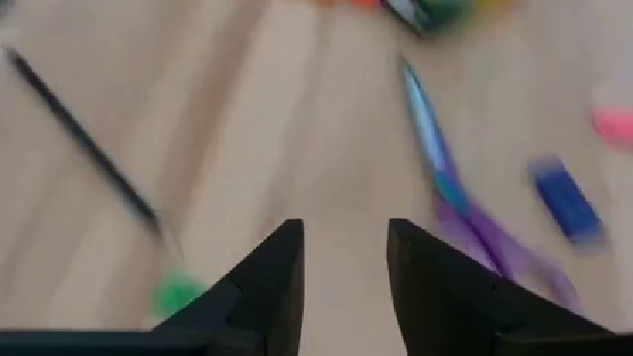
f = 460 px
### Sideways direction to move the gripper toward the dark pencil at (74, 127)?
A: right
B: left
B: left

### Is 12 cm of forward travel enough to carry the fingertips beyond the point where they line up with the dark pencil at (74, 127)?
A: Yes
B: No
B: No

